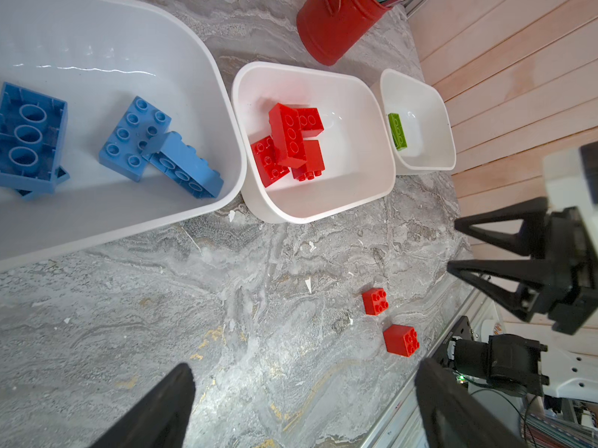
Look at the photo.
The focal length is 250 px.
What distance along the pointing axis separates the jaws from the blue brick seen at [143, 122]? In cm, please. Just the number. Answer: 18.0
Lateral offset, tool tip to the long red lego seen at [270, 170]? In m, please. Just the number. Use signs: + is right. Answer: -0.040
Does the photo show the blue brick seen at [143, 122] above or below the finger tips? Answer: above
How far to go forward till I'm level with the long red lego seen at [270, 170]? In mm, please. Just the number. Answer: 231
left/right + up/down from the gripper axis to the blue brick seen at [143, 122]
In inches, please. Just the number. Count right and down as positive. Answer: [-5.7, -2.6]
